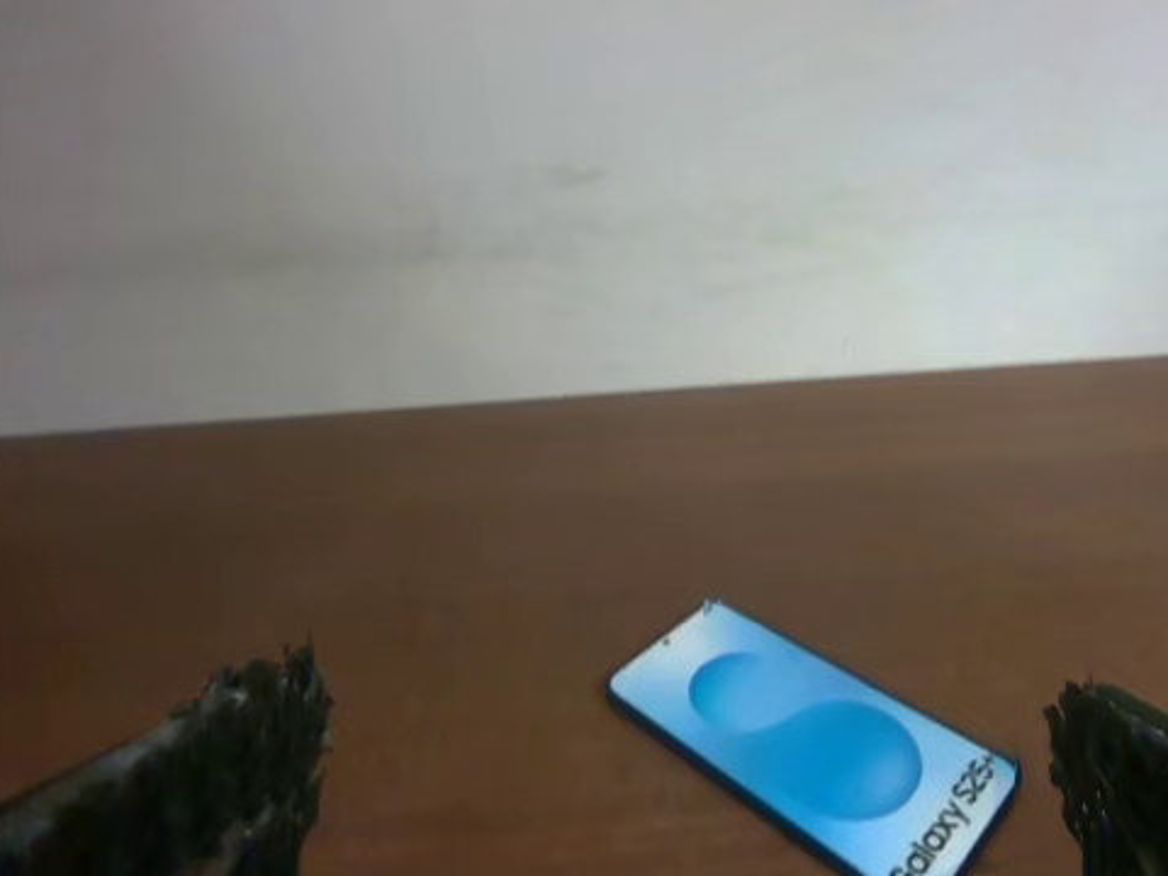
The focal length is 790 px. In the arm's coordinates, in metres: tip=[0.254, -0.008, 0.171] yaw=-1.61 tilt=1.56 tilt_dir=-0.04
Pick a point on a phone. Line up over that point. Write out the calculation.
Phone: pixel (813, 767)
Spot straight below the gripper: below the image
Offset right in the image: about 0.030 m
Offset up in the image: about 0.142 m
Image right, in the arm's axes = (cos(yaw), sin(yaw)) = (cos(-1.61), sin(-1.61)) = (-0.039, -0.999)
Image up, in the arm's axes = (-sin(yaw), cos(yaw)) = (0.999, -0.039)
Move = offset right * image right + offset up * image up = 0.030 * (-0.039, -0.999) + 0.142 * (0.999, -0.039) = (0.141, -0.036) m
Target = tip + move = (0.254, -0.008) + (0.141, -0.036) = (0.395, -0.044) m
Distance to move = sqrt(0.141^2 + (-0.036)^2) = 0.146 m
Lined up already (within 0.02 m)? 0.146 >= 0.02, so no
